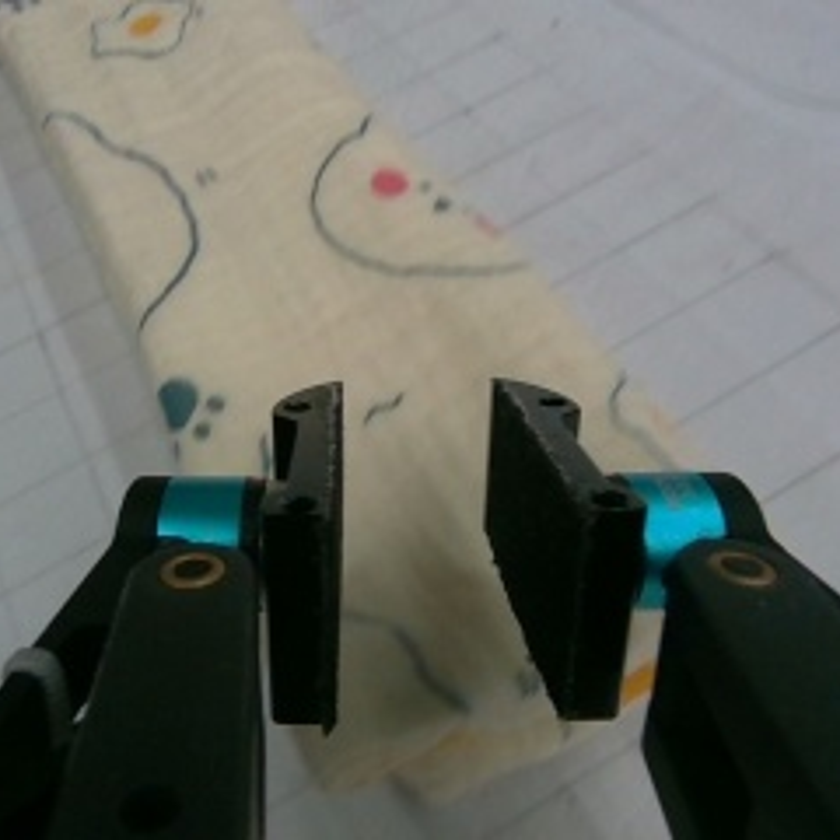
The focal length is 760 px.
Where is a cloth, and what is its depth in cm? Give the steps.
Location: (306, 264)
Edge pixels: (169, 426), (523, 267)
Apparent size = sqrt((523 - 169)^2 + (426 - 267)^2) = 388 px
True size: about 6.9 cm
Distance from the camera = focal length * true size / apparent size = 760 * 6.9 / 388 = 13.5 cm
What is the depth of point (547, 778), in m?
0.113
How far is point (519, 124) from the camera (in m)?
0.184
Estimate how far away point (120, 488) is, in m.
0.152
